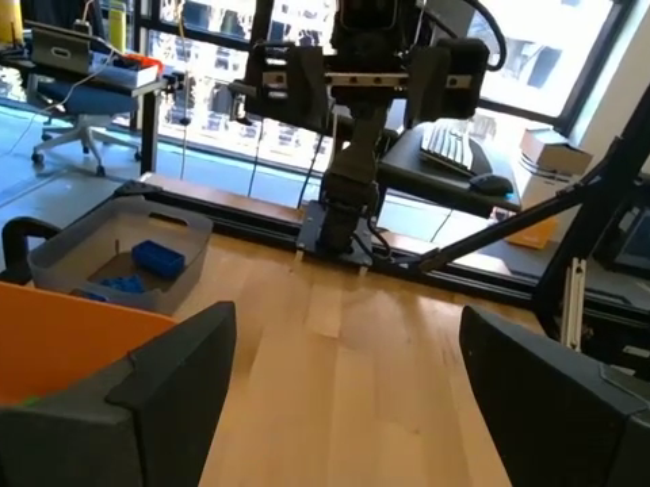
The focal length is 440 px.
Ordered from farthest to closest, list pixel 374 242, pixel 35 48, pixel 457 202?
pixel 35 48, pixel 457 202, pixel 374 242

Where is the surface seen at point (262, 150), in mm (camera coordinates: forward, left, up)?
(3383, 490, 716)

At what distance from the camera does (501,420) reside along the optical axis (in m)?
0.088

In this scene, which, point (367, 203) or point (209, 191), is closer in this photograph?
point (367, 203)

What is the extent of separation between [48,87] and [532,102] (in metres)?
3.409

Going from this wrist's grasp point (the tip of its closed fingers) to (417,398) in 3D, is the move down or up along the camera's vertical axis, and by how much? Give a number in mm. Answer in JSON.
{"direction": "down", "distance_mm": 160}

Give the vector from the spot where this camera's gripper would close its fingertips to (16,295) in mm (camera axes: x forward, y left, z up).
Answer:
(223, 249, -21)

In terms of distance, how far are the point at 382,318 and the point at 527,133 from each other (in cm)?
334.1

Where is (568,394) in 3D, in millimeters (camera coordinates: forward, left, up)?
(69, -38, -24)

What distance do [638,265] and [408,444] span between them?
364.8 cm

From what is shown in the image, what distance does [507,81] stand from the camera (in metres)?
3.399

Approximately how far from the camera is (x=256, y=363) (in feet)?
1.627

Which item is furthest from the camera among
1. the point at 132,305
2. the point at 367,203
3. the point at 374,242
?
the point at 374,242

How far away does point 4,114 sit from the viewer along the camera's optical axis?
3215 millimetres

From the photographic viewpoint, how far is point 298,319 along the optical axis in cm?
58.4

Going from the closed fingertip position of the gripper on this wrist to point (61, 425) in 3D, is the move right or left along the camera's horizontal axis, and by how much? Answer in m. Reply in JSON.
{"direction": "left", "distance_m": 0.034}

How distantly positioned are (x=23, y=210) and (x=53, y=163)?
0.669m

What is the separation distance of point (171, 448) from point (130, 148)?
138.28 inches

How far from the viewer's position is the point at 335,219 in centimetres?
70.3

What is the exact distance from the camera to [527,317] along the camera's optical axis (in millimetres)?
736

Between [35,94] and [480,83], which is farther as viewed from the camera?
[35,94]

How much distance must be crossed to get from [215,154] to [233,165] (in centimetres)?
22.1

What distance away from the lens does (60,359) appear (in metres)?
0.359

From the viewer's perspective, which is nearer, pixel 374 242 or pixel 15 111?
pixel 374 242

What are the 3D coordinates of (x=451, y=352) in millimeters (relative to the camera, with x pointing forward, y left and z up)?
(604, -173, -150)

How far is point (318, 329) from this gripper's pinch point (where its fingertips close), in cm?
47.8

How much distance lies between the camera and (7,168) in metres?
2.545
